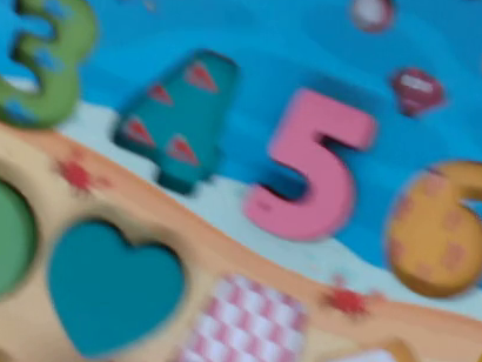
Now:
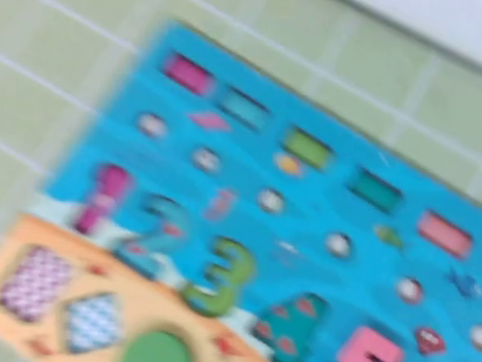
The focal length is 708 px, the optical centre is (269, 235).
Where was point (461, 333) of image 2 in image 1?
[469, 64]
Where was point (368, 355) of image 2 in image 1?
[319, 138]
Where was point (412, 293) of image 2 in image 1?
[375, 13]
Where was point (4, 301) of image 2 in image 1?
out of view
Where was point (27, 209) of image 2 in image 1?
out of view
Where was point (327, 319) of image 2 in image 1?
[240, 90]
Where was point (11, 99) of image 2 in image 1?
out of view
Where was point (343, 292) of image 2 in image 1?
[259, 38]
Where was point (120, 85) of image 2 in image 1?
out of view
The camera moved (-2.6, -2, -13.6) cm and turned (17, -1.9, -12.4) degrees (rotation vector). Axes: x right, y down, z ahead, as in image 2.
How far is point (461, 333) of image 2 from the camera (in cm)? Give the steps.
Match in image 1: (469, 64)
Lens distortion: small
Without the rotation = (469, 64) rotated by (-17, 1.9, 12.4) degrees = (500, 324)
Parallax in x = 500 - 461 = 39 px
Pixels from centre = 500 - 269 = 231 px
Depth = (focal length · move right - pixels from centre · move ahead) / parallax = (708 · (-2.6) - 231 · (-13.6)) / 39 = (-1840.8 - (-3141.6)) / 39 = 1300.8 / 39 = 33.4 cm
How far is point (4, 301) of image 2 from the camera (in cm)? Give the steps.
Match in image 1: out of view, so can't triangulate
Estimated depth ≈ 33.0 cm
